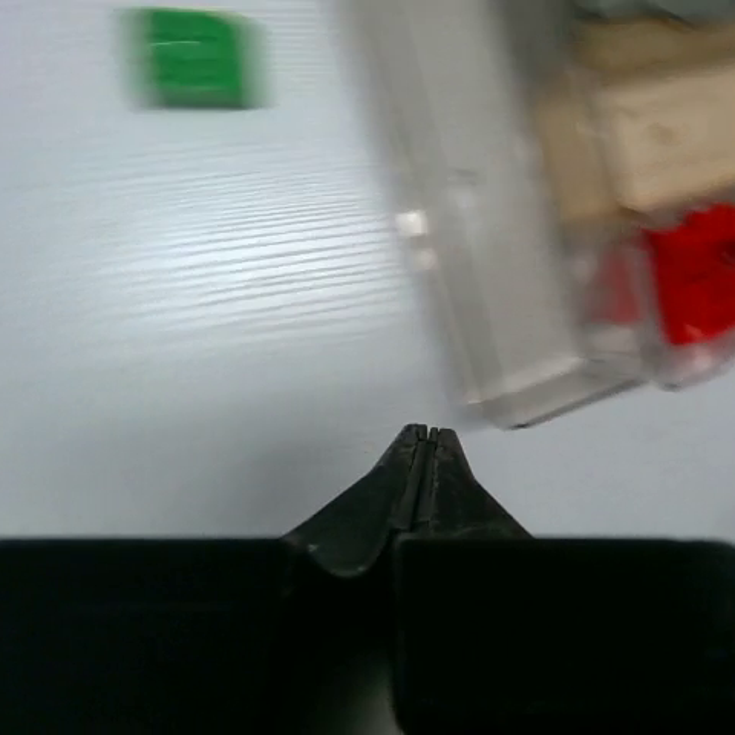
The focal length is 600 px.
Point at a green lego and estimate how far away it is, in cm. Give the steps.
Location: (192, 52)
Edge pixels: (141, 58), (247, 58)
Span in pixels = 247 - 141 = 106 px
Real span ≈ 4.2 cm
Distance from the camera = focal length · real span / span in pixels = 600 · 4.2 / 106 = 23.8 cm
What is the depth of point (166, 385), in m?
0.262
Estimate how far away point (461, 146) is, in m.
0.292
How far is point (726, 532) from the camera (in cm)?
35.2
